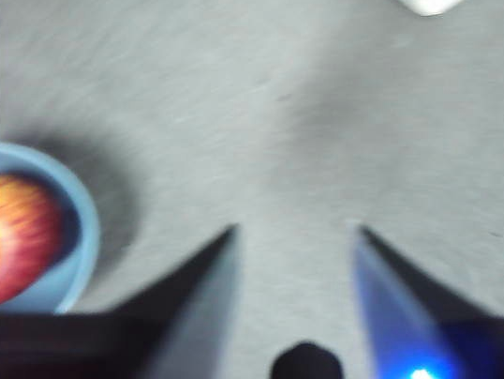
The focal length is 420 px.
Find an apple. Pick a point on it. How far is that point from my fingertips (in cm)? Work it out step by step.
Where the fingertips would meet: at (300, 234), depth ≈ 13.4 cm
Apple: at (27, 226), depth ≈ 24.4 cm
Ahead = object depth - fingertip depth = 24.4 - 13.4 = 11.0 cm
Right of the fingertips ≈ -15.7 cm
Down from the fingertips ≈ 1.7 cm
Distance = √(ahead² + right² + down²) = √(11.0² + (-15.7)² + 1.7²) = 19.2 cm
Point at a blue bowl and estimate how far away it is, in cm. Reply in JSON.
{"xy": [59, 287], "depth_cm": 27.8}
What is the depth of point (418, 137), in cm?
40.5
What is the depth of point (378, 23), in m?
0.403
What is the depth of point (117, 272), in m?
0.315
